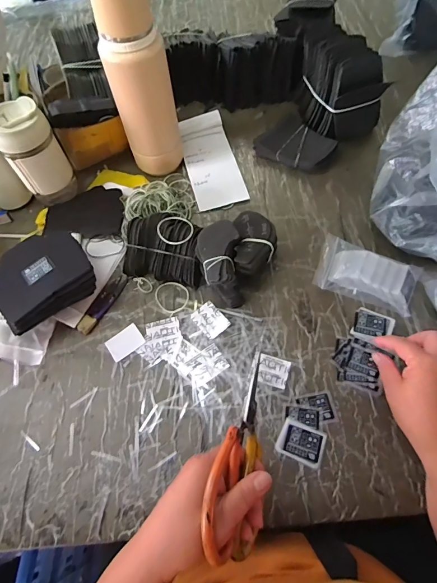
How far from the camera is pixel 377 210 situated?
51.8cm

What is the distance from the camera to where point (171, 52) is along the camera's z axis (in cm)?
65.2

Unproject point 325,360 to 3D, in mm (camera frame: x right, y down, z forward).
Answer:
(140, 90, 450)

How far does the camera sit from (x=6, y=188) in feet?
1.882

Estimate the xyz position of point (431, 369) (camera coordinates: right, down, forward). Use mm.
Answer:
(216, 79, 350)

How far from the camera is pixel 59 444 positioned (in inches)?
16.46

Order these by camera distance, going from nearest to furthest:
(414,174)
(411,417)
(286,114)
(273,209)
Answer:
(411,417) < (414,174) < (273,209) < (286,114)

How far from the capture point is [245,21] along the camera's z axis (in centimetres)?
86.8

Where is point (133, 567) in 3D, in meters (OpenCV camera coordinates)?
(-0.066, 0.213, 0.267)

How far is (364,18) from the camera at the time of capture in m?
0.824

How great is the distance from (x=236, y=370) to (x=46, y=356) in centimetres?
26.4

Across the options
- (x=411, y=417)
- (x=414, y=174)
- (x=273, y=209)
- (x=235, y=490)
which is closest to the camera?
(x=235, y=490)

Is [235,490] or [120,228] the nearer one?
[235,490]

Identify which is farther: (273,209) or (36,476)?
(273,209)

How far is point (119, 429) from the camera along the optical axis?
1.392ft

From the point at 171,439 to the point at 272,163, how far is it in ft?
1.595

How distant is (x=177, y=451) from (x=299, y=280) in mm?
284

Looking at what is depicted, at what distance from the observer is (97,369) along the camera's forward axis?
1.523 feet

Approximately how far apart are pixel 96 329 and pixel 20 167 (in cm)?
28.0

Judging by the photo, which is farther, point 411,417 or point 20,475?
point 20,475

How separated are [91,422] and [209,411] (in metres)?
0.149

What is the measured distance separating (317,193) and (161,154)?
276 millimetres

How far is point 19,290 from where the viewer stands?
45.9cm
